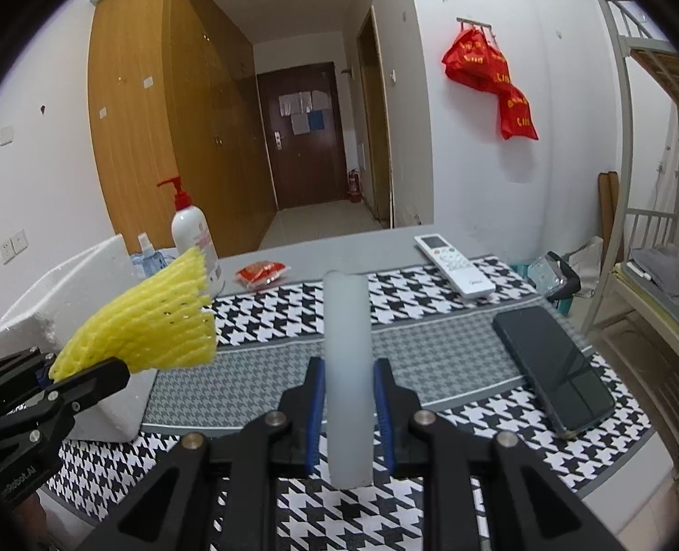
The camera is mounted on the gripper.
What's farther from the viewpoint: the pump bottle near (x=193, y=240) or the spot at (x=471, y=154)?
spot at (x=471, y=154)
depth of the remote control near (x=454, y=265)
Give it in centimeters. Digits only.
35.7
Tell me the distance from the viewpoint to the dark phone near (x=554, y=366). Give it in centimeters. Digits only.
18.9
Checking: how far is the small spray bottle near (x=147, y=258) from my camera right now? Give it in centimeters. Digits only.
39.0
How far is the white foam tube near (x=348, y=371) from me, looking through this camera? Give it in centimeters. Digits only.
11.6
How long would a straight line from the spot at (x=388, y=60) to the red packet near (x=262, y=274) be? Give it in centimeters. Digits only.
180.5
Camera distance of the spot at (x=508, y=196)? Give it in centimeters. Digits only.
126.1
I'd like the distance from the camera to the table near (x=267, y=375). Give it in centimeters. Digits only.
25.7
